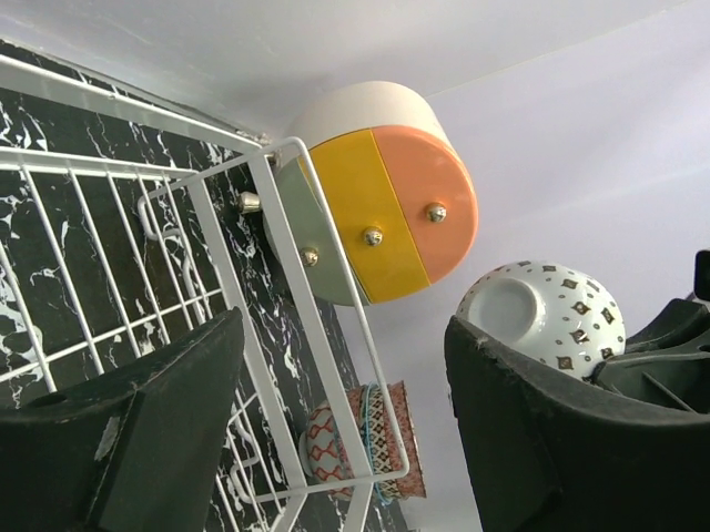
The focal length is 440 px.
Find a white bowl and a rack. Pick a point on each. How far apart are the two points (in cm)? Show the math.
White bowl: pixel (544, 309), depth ≈ 26.9 cm
Rack: pixel (38, 83), depth ≈ 14.0 cm
Offset across the image ≈ 23.9 cm
Depth offset = 26.9 − 14.0 = 12.9 cm
Distance = √(offset across the image² + depth offset²) = √(23.9² + 12.9²) = 27.2 cm
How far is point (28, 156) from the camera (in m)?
0.19
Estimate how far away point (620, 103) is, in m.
0.68
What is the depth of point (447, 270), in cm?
53.5
